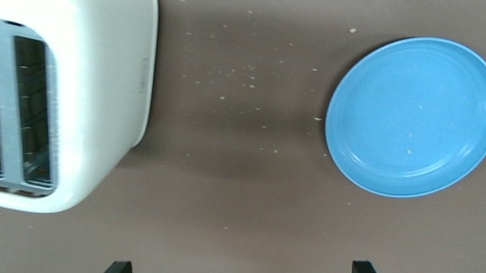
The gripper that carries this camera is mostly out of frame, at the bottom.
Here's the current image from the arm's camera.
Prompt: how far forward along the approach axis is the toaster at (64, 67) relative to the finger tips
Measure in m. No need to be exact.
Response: 0.11 m

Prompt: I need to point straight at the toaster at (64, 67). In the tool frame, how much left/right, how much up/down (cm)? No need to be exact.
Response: 14 cm to the left, then 10 cm up

